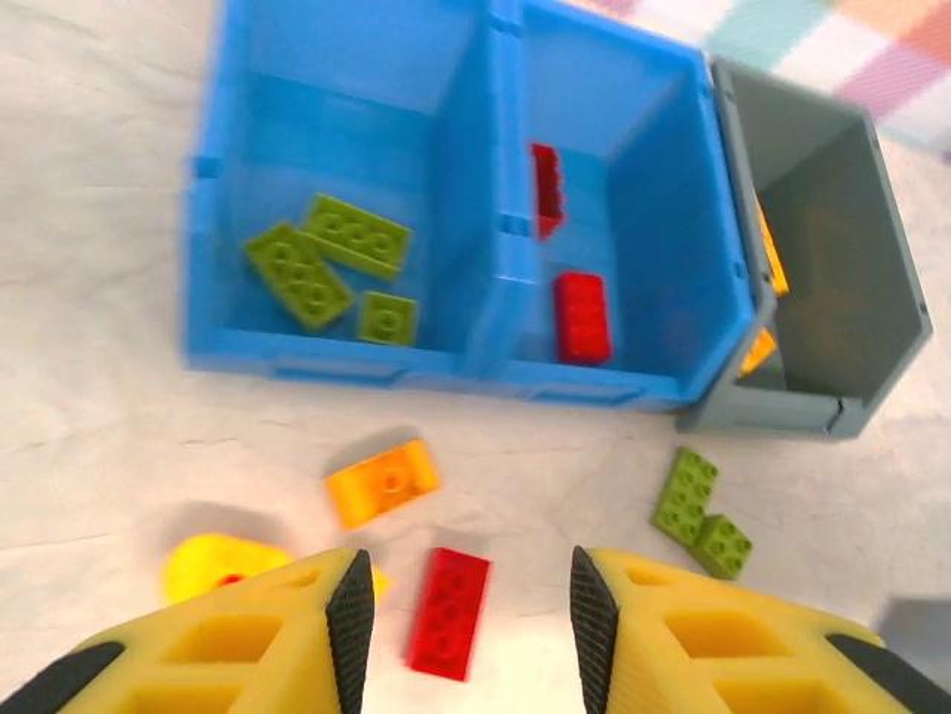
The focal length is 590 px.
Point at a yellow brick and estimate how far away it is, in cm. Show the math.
Pixel: (391, 479)
Edges: (334, 505), (432, 461)
Apparent span = √((432 - 334)² + (505 - 461)²) = 107 px
Actual span ≈ 6.0 cm
Depth = focal length · actual span / apparent span = 590 · 6.0 / 107 = 33.1 cm
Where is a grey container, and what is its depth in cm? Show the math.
Pixel: (850, 326)
Edges: (799, 435), (831, 98)
Apparent span = √((831 - 799)² + (435 - 98)²) = 339 px
Actual span ≈ 25.4 cm
Depth = focal length · actual span / apparent span = 590 · 25.4 / 339 = 44.2 cm
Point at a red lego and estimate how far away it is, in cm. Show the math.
Pixel: (453, 588)
Edges: (419, 607), (477, 620)
Apparent span = √((477 - 419)² + (620 - 607)²) = 59 px
Actual span ≈ 3.3 cm
Depth = focal length · actual span / apparent span = 590 · 3.3 / 59 = 33.0 cm
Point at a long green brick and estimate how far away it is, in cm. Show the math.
Pixel: (351, 237)
Edges: (306, 218), (404, 258)
Apparent span = √((404 - 306)² + (258 - 218)²) = 106 px
Actual span ≈ 6.4 cm
Depth = focal length · actual span / apparent span = 590 · 6.4 / 106 = 35.6 cm
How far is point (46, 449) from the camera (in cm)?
29.2
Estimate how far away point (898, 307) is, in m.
0.405
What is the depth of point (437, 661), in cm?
30.7
